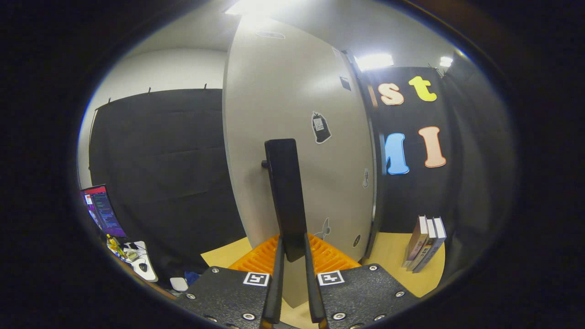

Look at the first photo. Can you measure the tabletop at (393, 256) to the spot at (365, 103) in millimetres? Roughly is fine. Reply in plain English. That's roughly 715 mm.
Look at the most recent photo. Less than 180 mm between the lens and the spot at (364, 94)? no
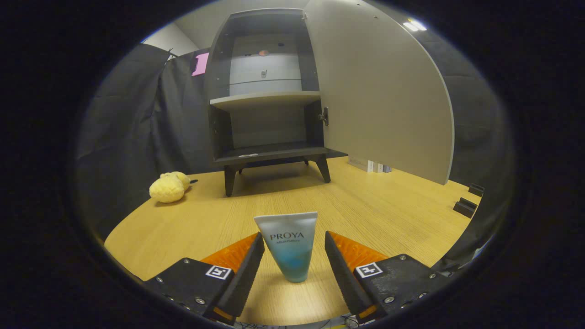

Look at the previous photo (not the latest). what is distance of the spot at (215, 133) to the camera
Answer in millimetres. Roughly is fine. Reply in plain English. Somewhere near 1080 mm.
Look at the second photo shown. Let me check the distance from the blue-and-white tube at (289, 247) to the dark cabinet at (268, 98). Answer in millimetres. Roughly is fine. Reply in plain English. About 421 mm apart.
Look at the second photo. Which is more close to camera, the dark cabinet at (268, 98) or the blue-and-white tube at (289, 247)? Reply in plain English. The blue-and-white tube is the nearer one.
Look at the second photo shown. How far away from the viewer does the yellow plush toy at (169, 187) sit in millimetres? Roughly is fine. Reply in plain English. Around 332 mm.
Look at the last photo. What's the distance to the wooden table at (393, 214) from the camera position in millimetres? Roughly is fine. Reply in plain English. I'd estimate 273 mm.
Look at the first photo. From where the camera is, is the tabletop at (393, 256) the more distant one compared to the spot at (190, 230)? no
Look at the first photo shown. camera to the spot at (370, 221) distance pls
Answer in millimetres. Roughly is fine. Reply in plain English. The spot at (370, 221) sits about 383 mm away.
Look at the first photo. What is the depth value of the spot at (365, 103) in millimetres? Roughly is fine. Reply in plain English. 337 mm, roughly.
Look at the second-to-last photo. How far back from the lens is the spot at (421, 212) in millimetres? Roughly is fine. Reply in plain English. I'd estimate 732 mm.
